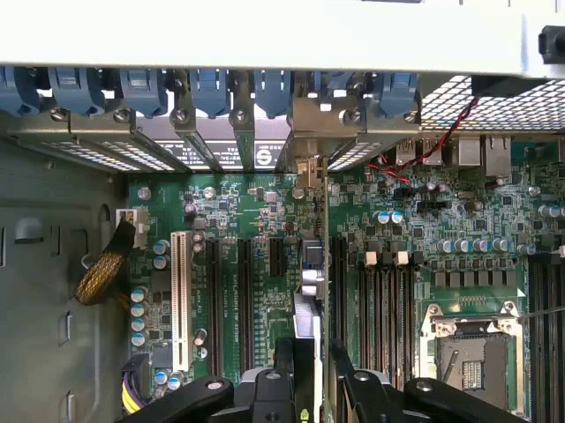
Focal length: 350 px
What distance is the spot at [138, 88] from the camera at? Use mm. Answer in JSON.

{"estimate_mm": 104}

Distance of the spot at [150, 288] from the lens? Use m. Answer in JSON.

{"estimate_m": 0.223}

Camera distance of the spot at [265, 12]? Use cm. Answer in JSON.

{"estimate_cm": 7.9}

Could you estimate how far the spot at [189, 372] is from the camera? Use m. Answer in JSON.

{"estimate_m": 0.225}

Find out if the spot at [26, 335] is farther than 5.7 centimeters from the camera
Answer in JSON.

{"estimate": true}

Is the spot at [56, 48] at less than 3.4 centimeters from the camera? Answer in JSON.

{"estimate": false}

